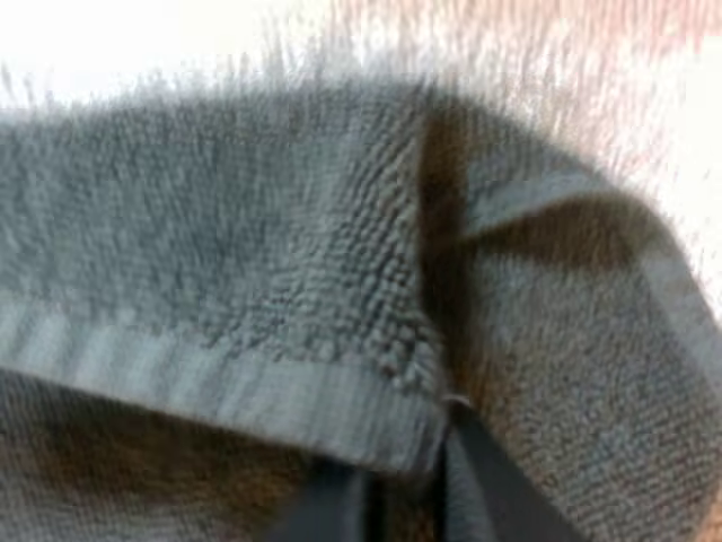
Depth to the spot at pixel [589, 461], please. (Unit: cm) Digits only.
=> 15
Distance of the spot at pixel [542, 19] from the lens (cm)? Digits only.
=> 15
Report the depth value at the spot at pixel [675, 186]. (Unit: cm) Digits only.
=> 16
